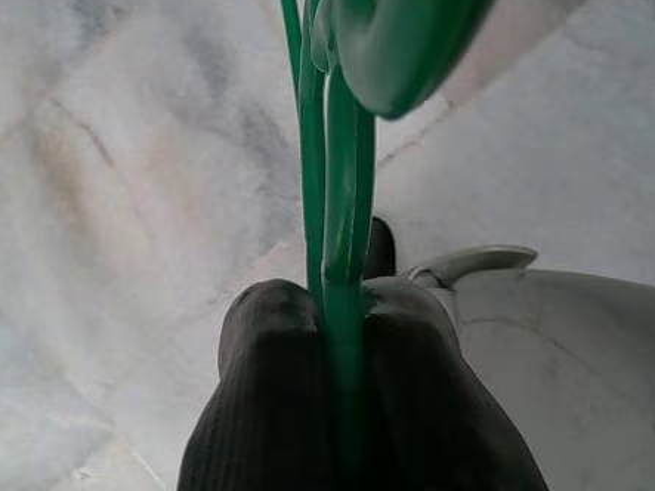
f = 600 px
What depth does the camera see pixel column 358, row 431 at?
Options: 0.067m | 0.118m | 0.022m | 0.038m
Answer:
0.067m
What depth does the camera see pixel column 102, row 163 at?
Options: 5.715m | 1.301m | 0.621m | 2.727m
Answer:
0.621m
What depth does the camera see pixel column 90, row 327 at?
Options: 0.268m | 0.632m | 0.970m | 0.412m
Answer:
0.632m
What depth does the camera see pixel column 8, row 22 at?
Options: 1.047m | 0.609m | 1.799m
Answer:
0.609m
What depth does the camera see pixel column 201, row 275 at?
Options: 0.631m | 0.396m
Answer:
0.631m
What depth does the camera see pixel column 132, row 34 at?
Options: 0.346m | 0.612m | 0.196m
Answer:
0.612m
